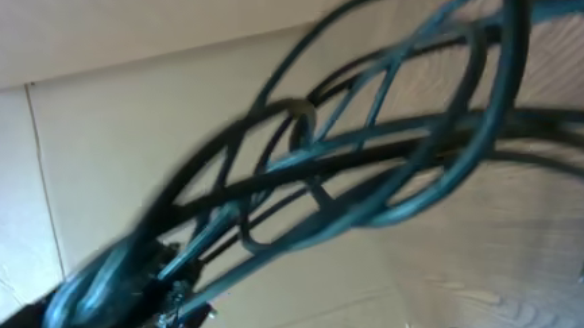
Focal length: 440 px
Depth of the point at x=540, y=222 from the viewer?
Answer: 0.373 metres
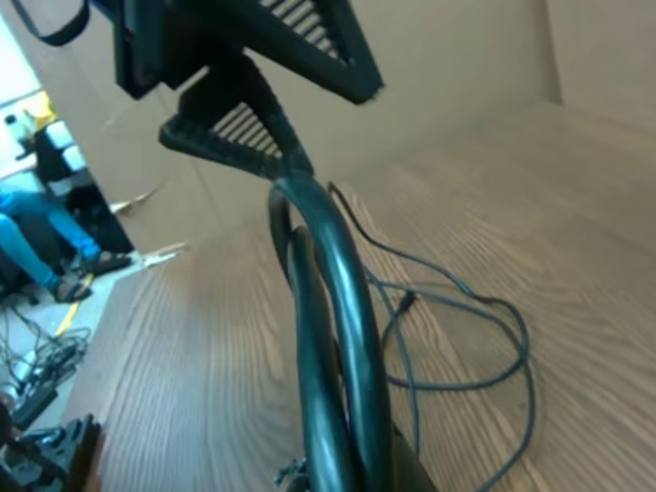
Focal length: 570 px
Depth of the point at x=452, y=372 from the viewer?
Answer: 0.480 metres
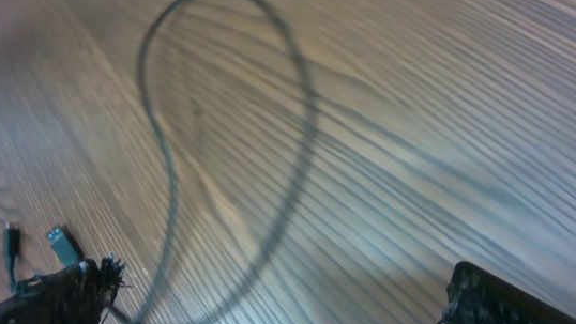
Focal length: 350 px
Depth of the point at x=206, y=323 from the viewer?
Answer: 0.231 metres
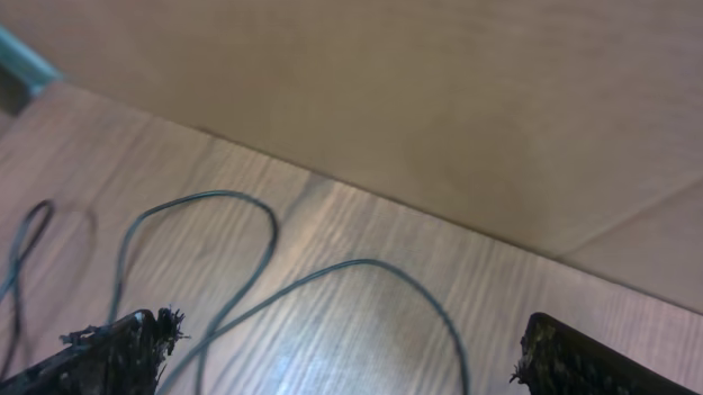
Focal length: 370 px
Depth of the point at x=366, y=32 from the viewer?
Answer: 0.171 metres
